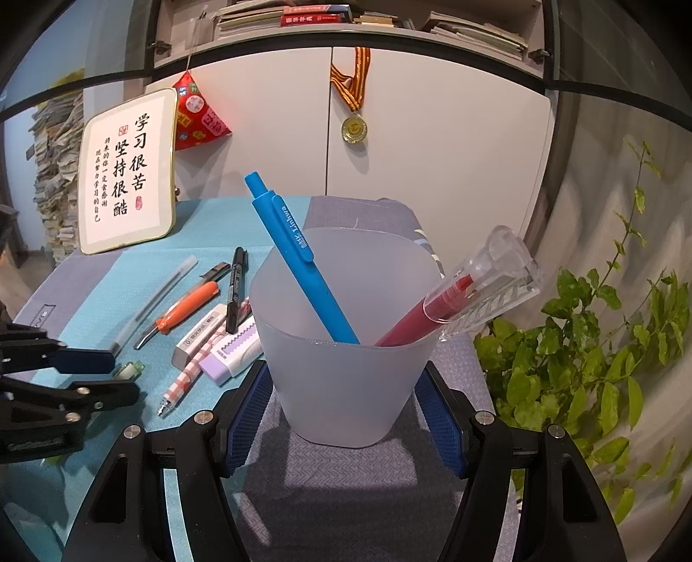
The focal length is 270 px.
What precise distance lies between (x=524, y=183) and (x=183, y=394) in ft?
2.423

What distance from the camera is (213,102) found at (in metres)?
0.439

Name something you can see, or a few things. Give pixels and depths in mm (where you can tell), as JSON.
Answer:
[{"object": "red pen", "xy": [415, 315], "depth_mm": 74}, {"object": "blue pen", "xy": [299, 255], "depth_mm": 103}, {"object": "plaque", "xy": [128, 173]}, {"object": "cup", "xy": [342, 346], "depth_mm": 73}]

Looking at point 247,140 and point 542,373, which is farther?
point 247,140

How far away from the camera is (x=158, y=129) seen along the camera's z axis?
25.7 cm

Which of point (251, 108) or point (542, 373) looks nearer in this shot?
point (542, 373)

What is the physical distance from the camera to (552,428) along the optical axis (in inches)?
2.36

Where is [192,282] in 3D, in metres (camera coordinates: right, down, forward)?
(-0.150, -0.014, 0.235)

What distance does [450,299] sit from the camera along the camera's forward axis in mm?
61

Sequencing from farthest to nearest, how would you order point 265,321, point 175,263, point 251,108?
point 251,108
point 175,263
point 265,321

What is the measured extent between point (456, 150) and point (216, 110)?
21.70 inches

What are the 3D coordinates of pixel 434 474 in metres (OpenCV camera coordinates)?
(0.049, 0.098, 0.117)

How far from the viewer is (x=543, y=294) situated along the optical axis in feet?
2.023

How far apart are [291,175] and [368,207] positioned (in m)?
0.271

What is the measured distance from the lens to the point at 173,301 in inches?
8.33

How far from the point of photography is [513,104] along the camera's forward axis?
0.389 metres

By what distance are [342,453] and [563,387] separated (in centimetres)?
40.3

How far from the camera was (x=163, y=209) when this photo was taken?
0.961 ft
